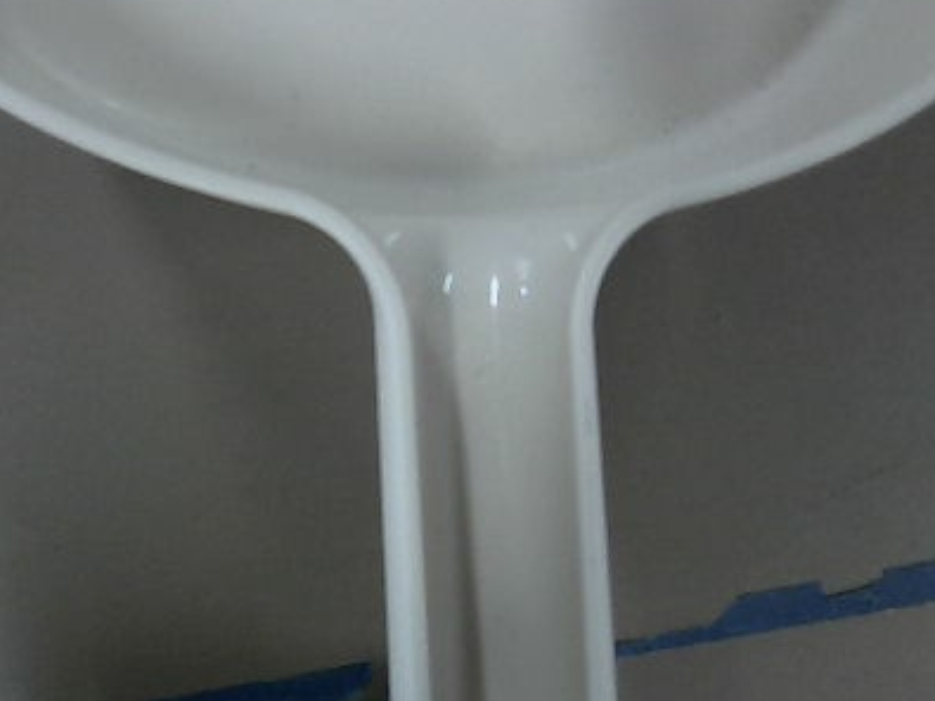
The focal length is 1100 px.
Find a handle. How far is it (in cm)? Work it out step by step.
Position in the image: (500, 638)
Opposite edges: (389, 600), (607, 592)
Apparent size = sqrt((607 - 389)^2 + (600 - 592)^2) = 218 px
Physical size: about 3.2 cm
Distance from the camera = focal length * physical size / apparent size = 1100 * 3.2 / 218 = 16.1 cm
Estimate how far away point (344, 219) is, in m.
0.17
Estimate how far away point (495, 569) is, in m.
0.17
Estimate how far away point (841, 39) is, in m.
0.21
